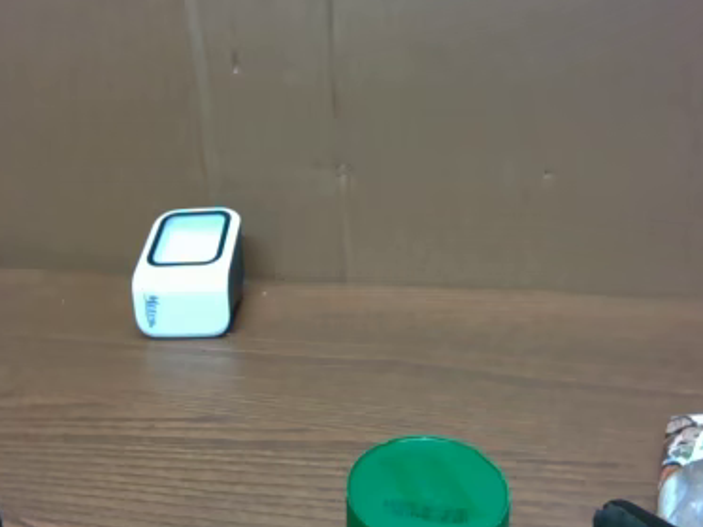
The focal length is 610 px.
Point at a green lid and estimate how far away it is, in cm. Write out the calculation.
Pixel: (428, 494)
Edges: (347, 514), (507, 514)
Size in pixels = 507 - 347 = 160 px
Real size: about 6.0 cm
Distance = focal length * real size / size in pixels = 610 * 6.0 / 160 = 22.9 cm
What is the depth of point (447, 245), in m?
0.606
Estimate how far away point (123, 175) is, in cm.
69.1
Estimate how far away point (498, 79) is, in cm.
53.1
